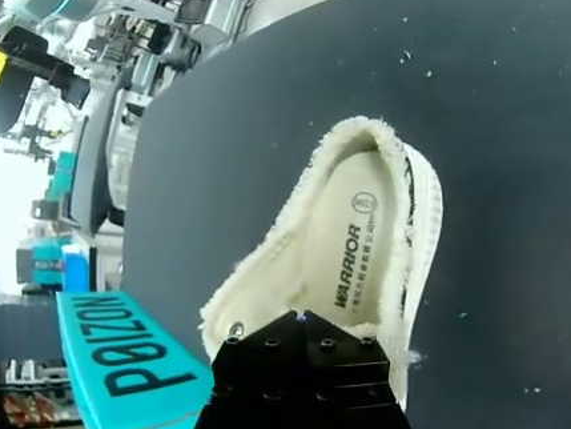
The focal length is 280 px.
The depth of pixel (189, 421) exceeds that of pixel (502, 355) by three inches.
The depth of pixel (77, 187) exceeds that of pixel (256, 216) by forty-five inches.
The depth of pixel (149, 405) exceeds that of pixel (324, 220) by one inch.
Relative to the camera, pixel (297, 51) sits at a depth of ten inches.
